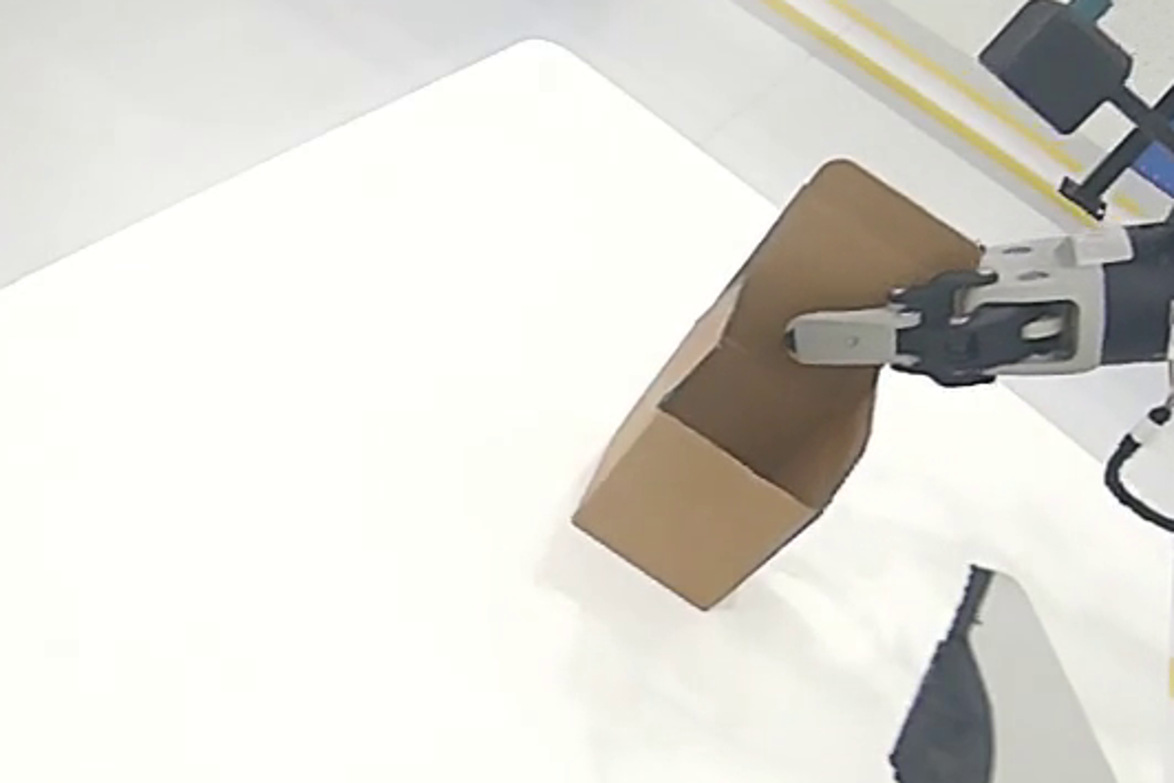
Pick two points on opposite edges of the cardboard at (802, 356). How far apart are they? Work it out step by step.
Physical size ~ 19.5 cm
Edge pixels: (647, 574), (912, 203)
Size in pixels = sqrt((912 - 647)**2 + (574 - 203)**2) = 456 px
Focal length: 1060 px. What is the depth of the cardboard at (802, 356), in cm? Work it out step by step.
Distance = focal length * physical size / size in pixels = 1060 * 19.5 / 456 = 45.3 cm
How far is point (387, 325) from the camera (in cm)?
53.2
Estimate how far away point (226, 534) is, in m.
0.42
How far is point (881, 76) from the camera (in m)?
2.87
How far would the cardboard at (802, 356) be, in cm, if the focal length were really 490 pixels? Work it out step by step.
Distance = focal length * physical size / size in pixels = 490 * 19.5 / 456 = 21.0 cm
